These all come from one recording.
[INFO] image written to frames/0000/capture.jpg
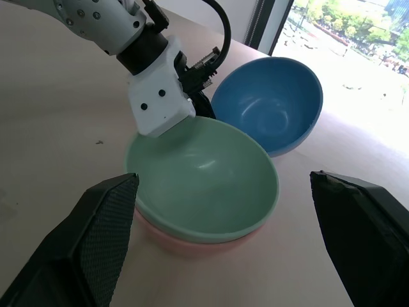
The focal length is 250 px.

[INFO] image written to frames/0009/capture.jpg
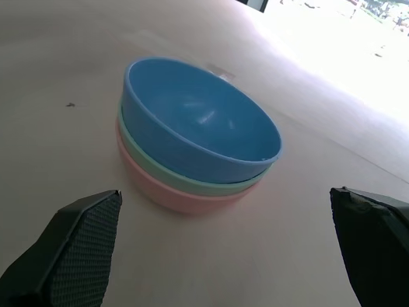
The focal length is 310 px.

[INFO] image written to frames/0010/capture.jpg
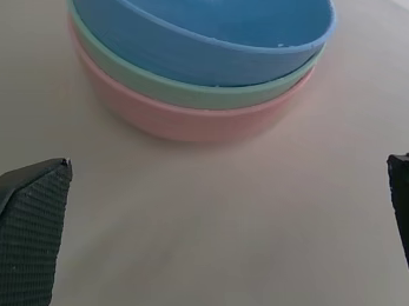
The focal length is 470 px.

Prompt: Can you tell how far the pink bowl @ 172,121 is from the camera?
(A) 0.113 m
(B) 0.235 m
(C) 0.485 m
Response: B

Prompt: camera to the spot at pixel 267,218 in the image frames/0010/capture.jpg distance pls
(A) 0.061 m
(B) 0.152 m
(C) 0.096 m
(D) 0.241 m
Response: D

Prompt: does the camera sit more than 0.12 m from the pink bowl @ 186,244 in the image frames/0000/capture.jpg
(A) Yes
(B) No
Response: A

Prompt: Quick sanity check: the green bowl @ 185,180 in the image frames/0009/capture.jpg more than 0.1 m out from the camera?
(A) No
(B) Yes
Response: B

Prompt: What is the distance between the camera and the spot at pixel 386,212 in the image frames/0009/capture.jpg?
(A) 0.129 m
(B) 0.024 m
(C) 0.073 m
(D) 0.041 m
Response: C

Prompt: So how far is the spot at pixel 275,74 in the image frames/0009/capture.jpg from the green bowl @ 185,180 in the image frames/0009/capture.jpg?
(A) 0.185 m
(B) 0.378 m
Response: B

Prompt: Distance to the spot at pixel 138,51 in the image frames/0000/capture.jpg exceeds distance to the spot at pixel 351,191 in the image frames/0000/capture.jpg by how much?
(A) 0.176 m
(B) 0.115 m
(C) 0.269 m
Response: A

